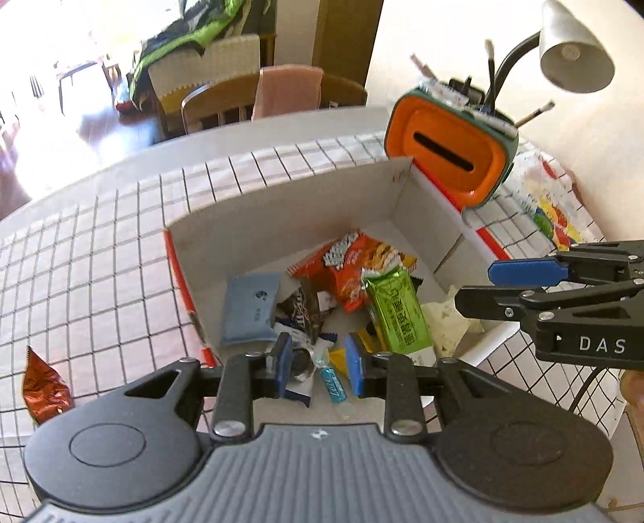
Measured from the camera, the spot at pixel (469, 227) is 283mm away.
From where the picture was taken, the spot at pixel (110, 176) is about 409mm away.
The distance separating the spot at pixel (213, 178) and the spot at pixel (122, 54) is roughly 4025mm.
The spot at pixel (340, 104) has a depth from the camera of 674mm.
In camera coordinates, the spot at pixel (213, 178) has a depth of 421mm.
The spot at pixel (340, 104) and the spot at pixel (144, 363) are 693mm apart.
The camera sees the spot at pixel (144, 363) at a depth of 266mm.
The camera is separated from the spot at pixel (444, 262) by 338mm.
